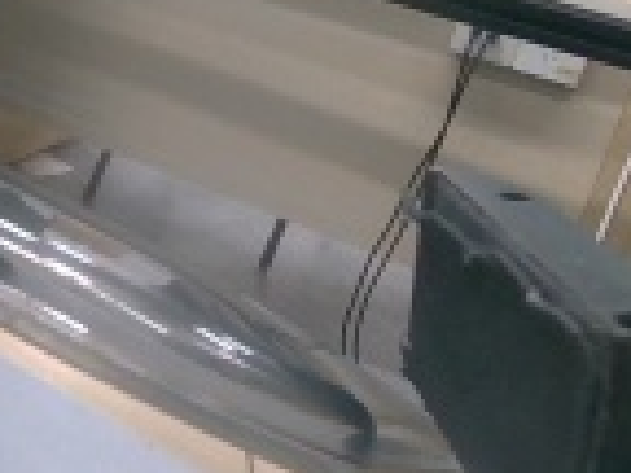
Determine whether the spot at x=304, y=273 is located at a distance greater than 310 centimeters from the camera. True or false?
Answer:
False
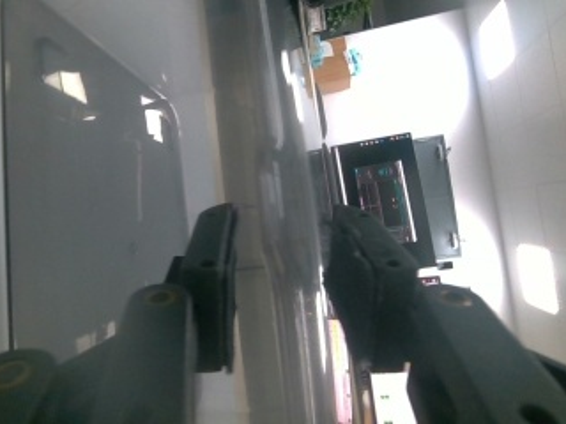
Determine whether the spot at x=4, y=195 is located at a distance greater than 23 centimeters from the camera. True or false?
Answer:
False
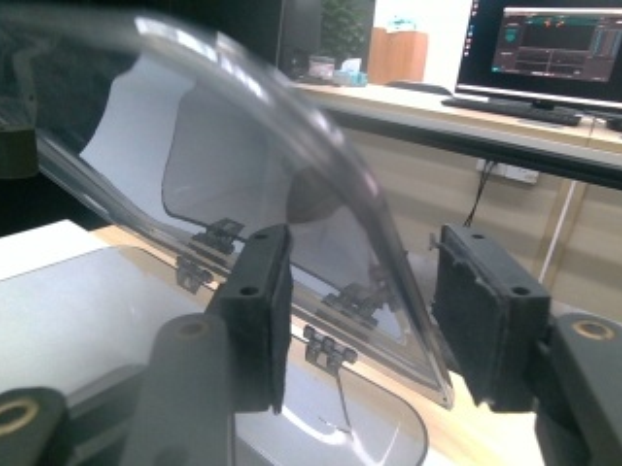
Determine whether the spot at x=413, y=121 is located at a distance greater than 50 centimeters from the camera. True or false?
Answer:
True
